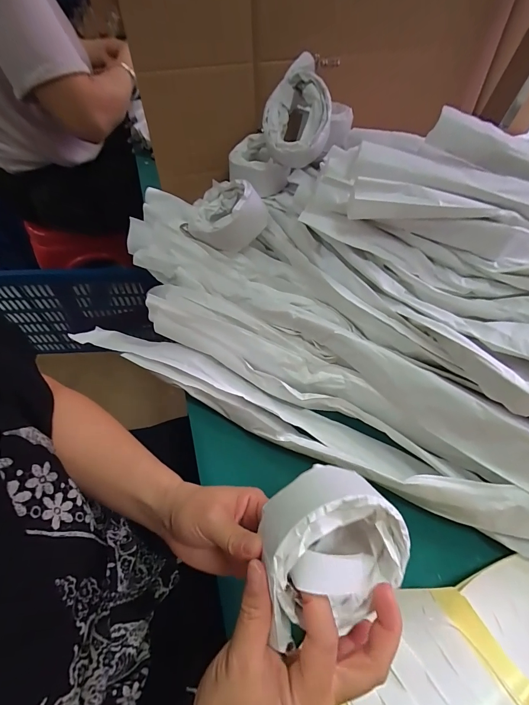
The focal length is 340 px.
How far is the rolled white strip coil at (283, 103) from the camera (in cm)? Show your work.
Endpoints: (304, 52), (293, 168)
True span ≈ 15.2 cm
Span in pixels = √((304 − 293)² + (168 − 52)²) = 117 px
Depth = focal length × true span ÷ span in pixels = 340 × 15.2 ÷ 117 = 44.2 cm
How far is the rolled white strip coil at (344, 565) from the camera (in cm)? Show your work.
Endpoints: (339, 467), (339, 635)
True span ≈ 11.0 cm
Span in pixels = 635 − 467 = 168 px
Depth = focal length × true span ÷ span in pixels = 340 × 11.0 ÷ 168 = 22.3 cm
